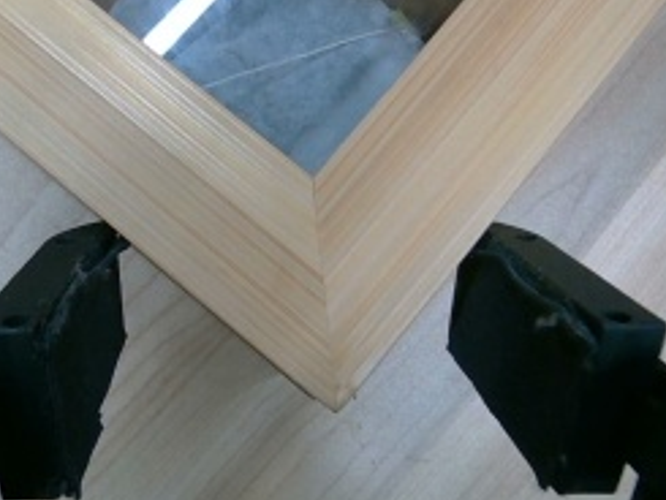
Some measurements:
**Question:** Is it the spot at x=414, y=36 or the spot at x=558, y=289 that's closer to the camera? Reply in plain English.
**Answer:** The spot at x=558, y=289 is in front.

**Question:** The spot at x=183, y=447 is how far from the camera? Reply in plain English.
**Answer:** It's 6.3 in away.

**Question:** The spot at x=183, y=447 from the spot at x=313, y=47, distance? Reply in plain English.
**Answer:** Roughly 4.4 in.

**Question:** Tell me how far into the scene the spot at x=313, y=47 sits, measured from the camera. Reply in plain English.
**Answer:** It's roughly 4.8 in from the lens.

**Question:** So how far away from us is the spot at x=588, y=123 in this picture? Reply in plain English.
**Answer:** 7.8 in or so.

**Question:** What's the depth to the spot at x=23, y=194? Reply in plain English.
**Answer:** 6.4 in or so.

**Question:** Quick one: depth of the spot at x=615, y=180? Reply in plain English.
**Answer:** Its depth is about 7.7 in.

